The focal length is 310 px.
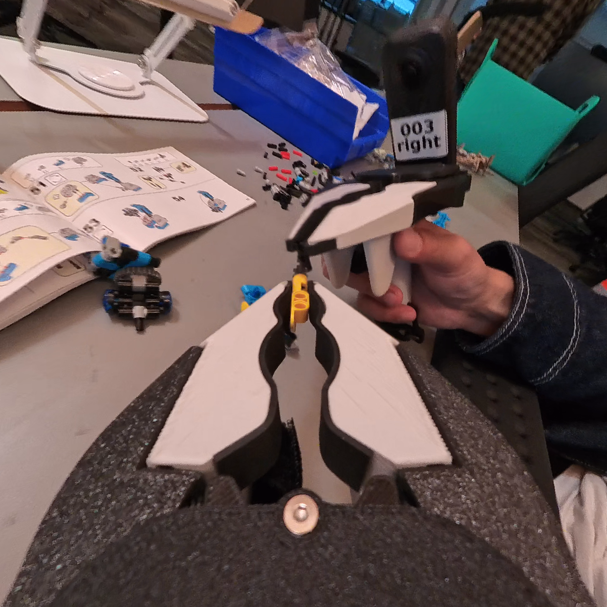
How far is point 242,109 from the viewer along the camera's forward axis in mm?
563

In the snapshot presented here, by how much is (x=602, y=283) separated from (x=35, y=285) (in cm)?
224.1

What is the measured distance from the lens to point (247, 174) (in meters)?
0.416

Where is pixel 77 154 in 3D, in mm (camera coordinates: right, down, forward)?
(-204, -134, 285)

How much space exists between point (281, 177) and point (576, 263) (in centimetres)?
442.1

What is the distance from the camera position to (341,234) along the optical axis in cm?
14.2

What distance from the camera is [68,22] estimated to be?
212.3 centimetres

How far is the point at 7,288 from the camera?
0.164 meters

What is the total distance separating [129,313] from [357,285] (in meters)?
0.161

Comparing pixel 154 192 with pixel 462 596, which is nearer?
pixel 462 596

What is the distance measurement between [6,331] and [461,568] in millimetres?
235

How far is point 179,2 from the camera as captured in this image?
336 mm

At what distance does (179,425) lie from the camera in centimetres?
7.0

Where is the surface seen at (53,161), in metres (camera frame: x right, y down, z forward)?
(-0.207, -0.117, 0.262)

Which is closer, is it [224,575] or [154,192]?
[224,575]

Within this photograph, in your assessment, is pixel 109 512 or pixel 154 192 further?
pixel 154 192

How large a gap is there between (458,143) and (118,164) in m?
1.341

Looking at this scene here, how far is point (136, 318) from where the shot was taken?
0.205m

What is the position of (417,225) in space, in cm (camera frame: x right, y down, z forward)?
(8.0, -5.4, 21.7)

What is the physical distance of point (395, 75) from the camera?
0.691ft

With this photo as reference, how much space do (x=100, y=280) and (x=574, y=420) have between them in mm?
436
